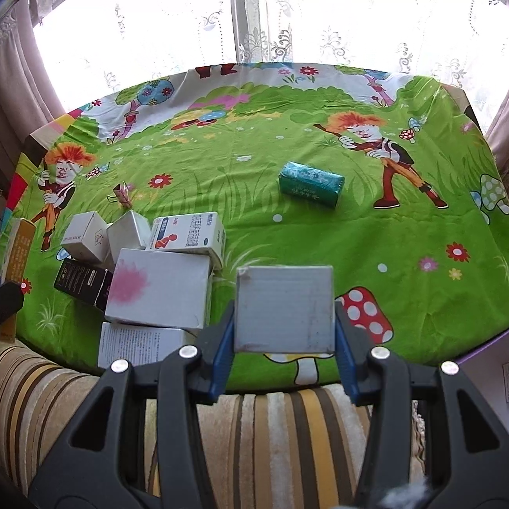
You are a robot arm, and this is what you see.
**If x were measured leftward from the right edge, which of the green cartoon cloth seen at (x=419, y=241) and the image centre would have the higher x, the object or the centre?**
the centre

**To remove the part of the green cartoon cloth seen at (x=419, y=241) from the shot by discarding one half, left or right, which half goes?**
right

